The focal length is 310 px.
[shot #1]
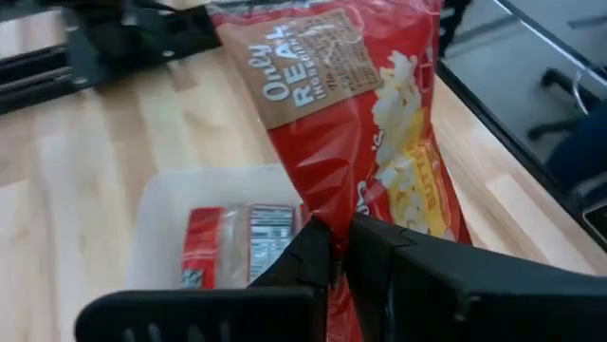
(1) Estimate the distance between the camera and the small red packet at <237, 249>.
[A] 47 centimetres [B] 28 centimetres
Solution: [B] 28 centimetres
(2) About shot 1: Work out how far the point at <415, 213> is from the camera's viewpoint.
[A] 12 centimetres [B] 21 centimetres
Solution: [A] 12 centimetres
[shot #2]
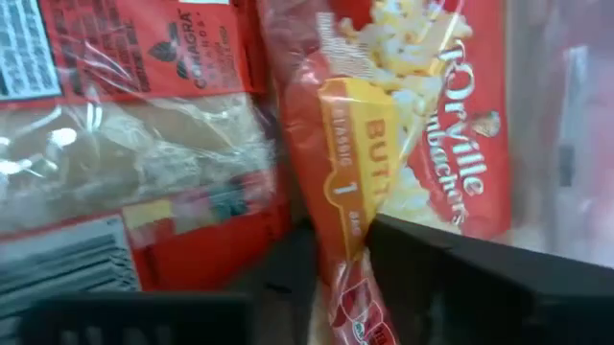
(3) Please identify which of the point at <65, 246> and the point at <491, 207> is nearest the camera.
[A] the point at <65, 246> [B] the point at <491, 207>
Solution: [A] the point at <65, 246>
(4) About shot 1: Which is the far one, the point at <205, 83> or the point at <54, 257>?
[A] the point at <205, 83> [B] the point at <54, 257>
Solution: [A] the point at <205, 83>
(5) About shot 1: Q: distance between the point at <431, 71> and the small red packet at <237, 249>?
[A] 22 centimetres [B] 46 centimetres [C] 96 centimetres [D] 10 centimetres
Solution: [A] 22 centimetres
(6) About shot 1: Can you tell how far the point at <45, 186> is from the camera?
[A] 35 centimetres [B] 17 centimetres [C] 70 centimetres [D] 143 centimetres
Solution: [A] 35 centimetres
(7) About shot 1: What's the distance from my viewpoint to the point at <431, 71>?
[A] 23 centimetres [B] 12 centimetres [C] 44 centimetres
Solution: [B] 12 centimetres
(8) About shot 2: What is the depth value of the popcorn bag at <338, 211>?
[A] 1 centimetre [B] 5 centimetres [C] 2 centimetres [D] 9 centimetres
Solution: [D] 9 centimetres
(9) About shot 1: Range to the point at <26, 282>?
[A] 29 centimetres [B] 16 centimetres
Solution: [A] 29 centimetres
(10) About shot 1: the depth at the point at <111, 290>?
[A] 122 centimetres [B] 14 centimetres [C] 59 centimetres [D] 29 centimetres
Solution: [D] 29 centimetres
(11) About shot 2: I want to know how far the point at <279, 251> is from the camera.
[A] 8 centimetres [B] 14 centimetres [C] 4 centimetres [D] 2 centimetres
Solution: [A] 8 centimetres
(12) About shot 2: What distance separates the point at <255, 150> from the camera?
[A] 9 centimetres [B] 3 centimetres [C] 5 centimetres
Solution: [A] 9 centimetres
